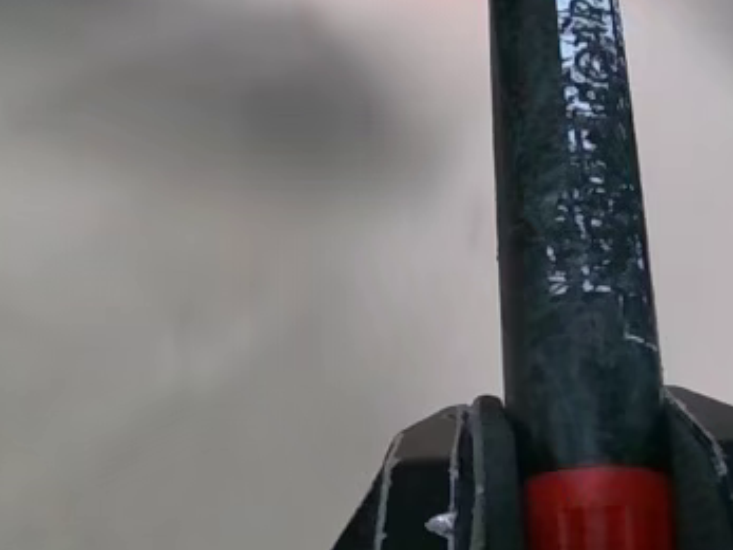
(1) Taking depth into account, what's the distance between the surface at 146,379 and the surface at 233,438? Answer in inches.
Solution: 0.8in
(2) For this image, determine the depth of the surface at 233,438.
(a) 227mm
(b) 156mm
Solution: b
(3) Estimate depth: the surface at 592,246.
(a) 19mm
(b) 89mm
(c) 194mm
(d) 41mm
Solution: b
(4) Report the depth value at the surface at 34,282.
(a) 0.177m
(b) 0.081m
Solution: a
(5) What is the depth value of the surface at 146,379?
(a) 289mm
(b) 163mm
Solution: b
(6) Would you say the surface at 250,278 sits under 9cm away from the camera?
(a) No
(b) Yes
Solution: a
